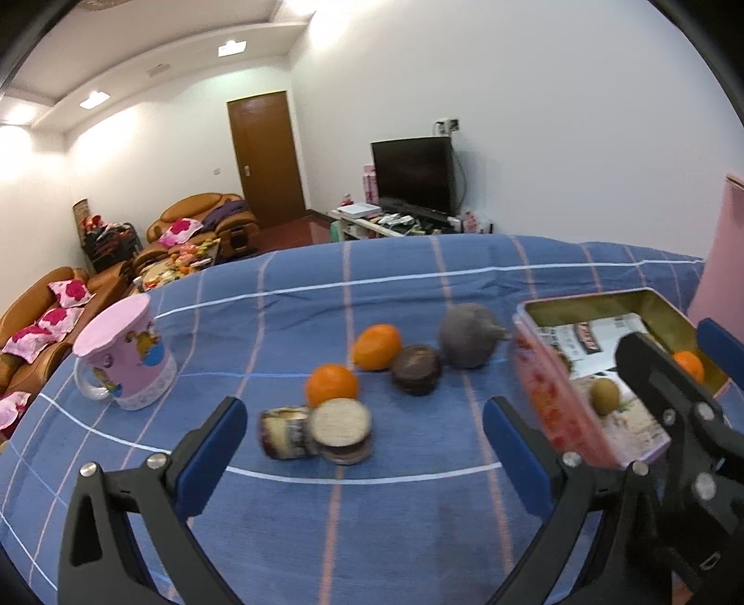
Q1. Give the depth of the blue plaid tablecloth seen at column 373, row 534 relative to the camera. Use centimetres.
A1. Around 11.7 cm.

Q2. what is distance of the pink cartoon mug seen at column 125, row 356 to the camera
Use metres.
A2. It's roughly 0.183 m from the lens.

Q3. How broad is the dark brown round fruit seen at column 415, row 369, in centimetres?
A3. It measures about 3.4 cm.

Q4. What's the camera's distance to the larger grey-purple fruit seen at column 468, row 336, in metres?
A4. Roughly 0.191 m.

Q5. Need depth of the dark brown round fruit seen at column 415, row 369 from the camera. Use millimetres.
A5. Looks like 193 mm.

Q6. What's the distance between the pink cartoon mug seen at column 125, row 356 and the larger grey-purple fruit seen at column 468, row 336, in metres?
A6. It's about 0.282 m.

